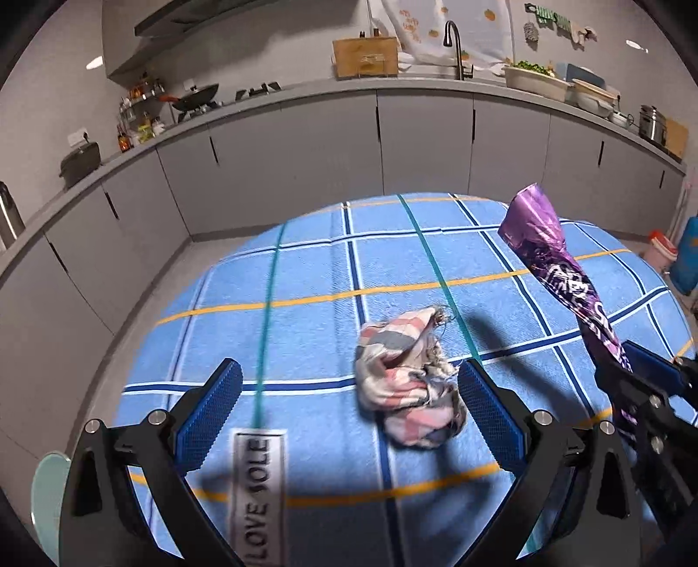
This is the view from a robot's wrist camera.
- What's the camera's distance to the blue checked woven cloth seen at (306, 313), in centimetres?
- Roughly 22.0 cm from the viewpoint.
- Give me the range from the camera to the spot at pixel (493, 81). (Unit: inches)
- I'd say 43.7 in.
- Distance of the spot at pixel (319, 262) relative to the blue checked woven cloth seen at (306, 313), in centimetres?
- ~6.5 cm
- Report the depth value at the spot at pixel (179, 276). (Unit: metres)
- Maybe 1.330 m.
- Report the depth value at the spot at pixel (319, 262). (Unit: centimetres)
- I'd say 26.6 cm.
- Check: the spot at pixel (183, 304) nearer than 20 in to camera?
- Yes.
